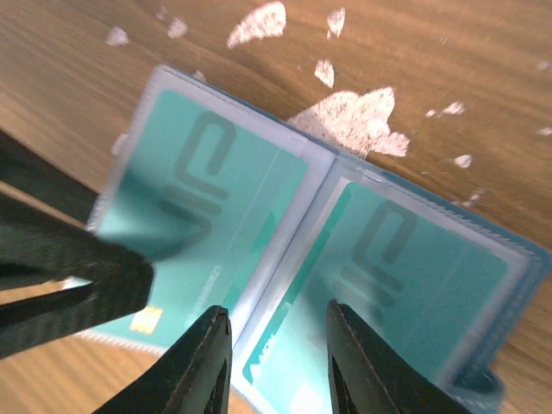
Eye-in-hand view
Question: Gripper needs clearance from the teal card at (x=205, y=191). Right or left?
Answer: Right.

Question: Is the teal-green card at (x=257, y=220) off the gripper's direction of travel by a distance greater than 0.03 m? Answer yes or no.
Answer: No.

